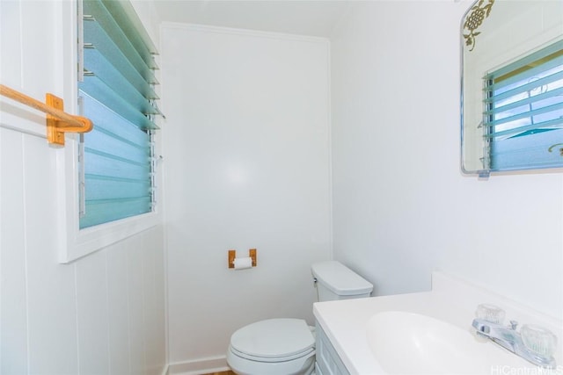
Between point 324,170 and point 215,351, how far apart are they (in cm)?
151

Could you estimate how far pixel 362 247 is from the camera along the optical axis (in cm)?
154

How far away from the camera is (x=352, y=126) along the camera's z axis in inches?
65.7

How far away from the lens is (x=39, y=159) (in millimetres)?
639

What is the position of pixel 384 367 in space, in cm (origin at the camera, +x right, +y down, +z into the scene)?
(26, 46, 67)

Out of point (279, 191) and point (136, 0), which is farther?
point (279, 191)

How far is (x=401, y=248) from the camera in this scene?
46.4 inches

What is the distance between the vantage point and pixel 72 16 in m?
0.75

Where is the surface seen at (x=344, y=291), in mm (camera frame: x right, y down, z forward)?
(301, 496, 1270)

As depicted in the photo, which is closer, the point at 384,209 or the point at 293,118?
the point at 384,209

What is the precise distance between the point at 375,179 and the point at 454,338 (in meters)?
0.83

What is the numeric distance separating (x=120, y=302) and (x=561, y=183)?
1441 mm

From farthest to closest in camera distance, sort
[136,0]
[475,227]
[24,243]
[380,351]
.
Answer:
1. [136,0]
2. [475,227]
3. [380,351]
4. [24,243]

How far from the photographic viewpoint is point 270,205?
1932mm

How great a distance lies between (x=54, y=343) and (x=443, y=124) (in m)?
1.35

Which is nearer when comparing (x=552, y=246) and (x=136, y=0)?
(x=552, y=246)

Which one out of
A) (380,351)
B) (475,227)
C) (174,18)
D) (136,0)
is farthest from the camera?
(174,18)

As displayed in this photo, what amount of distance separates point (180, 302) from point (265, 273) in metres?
0.60

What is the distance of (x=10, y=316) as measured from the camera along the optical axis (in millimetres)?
545

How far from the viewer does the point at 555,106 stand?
61cm

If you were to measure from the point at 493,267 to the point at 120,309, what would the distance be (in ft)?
4.34

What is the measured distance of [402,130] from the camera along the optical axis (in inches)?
46.3

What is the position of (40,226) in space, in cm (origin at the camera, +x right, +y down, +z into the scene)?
(-58, 9, 64)
